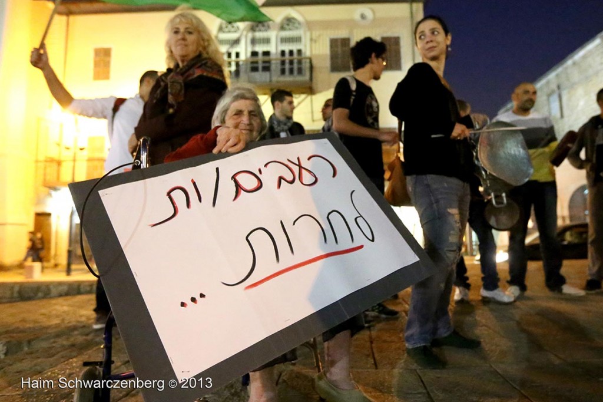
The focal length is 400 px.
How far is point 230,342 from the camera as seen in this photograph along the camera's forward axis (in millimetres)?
1136

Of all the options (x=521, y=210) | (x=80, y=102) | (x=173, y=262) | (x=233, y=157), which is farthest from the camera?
(x=521, y=210)

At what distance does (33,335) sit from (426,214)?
11.0 feet

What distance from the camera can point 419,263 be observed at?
1553 millimetres

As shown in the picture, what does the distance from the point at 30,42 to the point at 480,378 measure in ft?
57.7

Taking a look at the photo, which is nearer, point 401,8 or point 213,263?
point 213,263

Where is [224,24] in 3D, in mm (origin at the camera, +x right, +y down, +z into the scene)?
(-3031, -6903, 15500)

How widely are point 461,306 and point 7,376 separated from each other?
3486mm

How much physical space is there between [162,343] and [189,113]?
4.42 ft

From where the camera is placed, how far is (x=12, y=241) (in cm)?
1334

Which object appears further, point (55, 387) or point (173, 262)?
point (55, 387)

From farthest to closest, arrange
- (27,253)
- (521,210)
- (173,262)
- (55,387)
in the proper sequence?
(27,253), (521,210), (55,387), (173,262)

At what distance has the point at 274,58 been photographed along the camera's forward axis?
1484 cm

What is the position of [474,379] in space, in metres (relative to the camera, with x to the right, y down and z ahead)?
(0.86, 0.88, 1.96)

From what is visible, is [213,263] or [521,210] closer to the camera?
[213,263]

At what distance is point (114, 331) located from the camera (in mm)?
3330

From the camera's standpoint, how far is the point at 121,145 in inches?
126

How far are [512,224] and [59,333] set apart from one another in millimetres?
3872

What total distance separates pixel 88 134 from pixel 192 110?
1527 cm

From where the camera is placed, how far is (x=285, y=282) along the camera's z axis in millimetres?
1302

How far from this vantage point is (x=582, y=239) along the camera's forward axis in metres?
11.6

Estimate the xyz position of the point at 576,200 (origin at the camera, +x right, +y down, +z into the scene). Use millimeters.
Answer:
(14544, -47, 20922)

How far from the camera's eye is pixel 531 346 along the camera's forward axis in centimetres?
247
